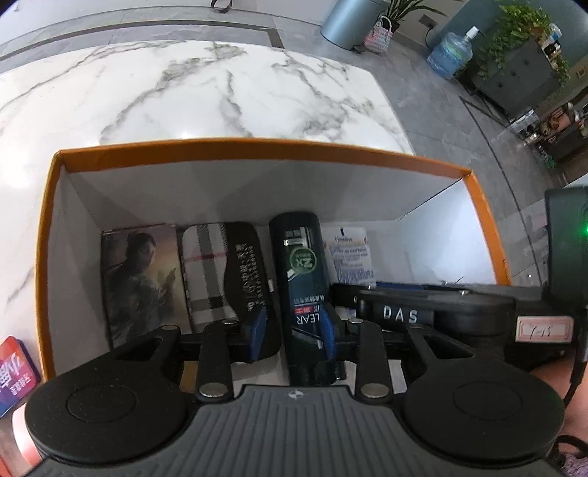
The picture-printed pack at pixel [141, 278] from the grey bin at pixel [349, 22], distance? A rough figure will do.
1.57 meters

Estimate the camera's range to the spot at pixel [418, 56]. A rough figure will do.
The depth is 1.71 meters.

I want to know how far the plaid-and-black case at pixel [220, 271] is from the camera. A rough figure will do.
It's about 0.19 meters away.

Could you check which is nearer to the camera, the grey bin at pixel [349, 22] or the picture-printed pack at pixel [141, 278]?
Looks like the picture-printed pack.

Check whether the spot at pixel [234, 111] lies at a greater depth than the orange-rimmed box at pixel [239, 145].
yes

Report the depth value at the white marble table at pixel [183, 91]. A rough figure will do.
I'd estimate 0.26 meters.

